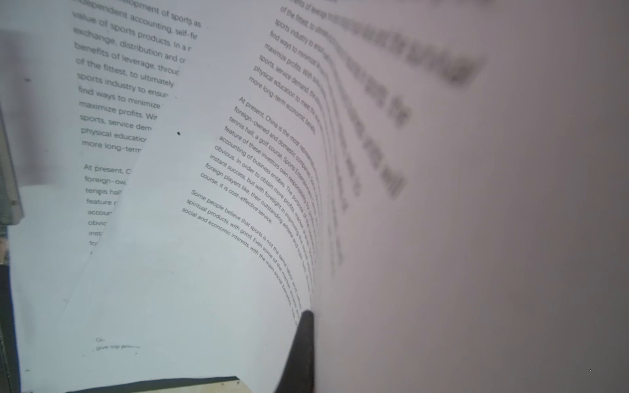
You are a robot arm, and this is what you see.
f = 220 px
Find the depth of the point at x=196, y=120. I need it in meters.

~0.124 m

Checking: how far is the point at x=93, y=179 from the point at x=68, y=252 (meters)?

~0.046 m

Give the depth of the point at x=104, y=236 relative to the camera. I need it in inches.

~5.3 in

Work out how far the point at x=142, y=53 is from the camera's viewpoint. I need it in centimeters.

~11.7 cm

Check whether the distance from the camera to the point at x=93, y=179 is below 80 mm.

nope

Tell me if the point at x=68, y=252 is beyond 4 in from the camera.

yep

